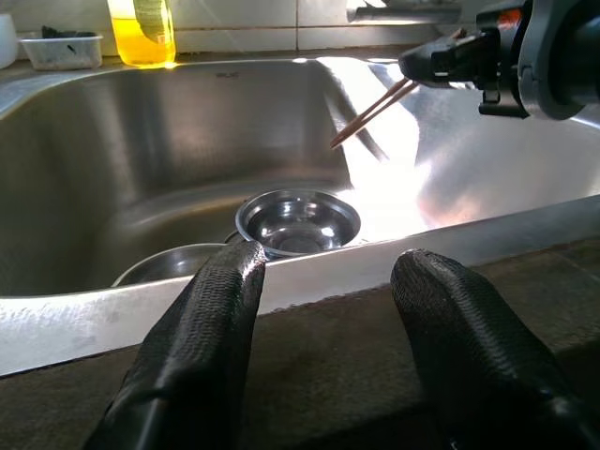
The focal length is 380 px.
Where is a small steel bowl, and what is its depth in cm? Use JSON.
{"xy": [294, 222], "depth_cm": 50.9}
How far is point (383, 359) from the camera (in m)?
0.099
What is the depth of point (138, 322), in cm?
11.1
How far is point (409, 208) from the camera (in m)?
0.523
